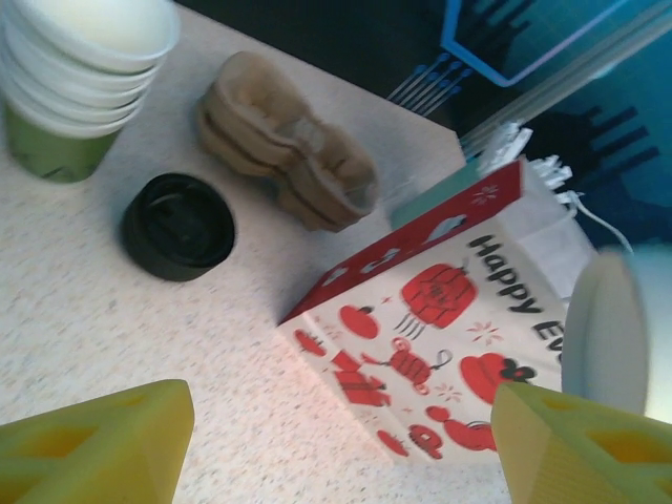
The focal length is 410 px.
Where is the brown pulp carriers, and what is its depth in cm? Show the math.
Position in the image: (289, 142)
Edge pixels: (214, 81), (358, 220)
Span in pixels = √((358 − 214)² + (220 − 81)²) = 200 px
Physical span ≈ 19.7 cm
Depth = focal length × physical span / span in pixels = 410 × 19.7 / 200 = 40.4 cm
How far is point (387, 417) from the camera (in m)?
0.414
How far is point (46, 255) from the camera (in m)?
0.319
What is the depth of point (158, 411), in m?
0.078
